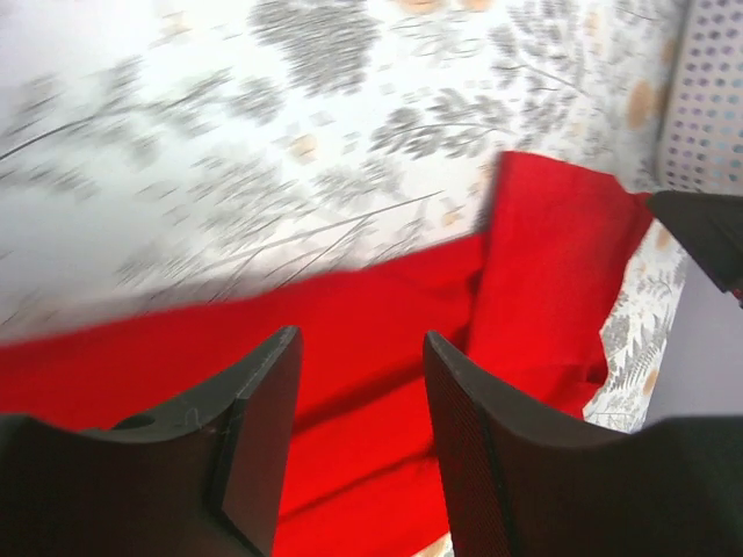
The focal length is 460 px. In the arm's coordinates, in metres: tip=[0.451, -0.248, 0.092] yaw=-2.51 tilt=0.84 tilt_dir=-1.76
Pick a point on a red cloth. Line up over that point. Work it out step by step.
Red cloth: pixel (523, 293)
Spot straight below the gripper: (256, 280)
Offset right in the image ≈ 0.184 m
Offset up in the image ≈ -0.044 m
Image right, in the arm's axes = (cos(yaw), sin(yaw)) = (cos(-2.51), sin(-2.51)) = (-0.807, -0.590)
Image up, in the arm's axes = (-sin(yaw), cos(yaw)) = (0.590, -0.807)
Move = offset right · image right + offset up · image up = 0.184 · (-0.807, -0.590) + (-0.044) · (0.590, -0.807) = (-0.174, -0.073) m
Target = tip + move = (0.451, -0.248) + (-0.174, -0.073) = (0.277, -0.321) m
Distance to move = √((-0.174)² + (-0.073)²) = 0.189 m
Lined up before the move (within 0.02 m)? 0.189 ≥ 0.02, so no
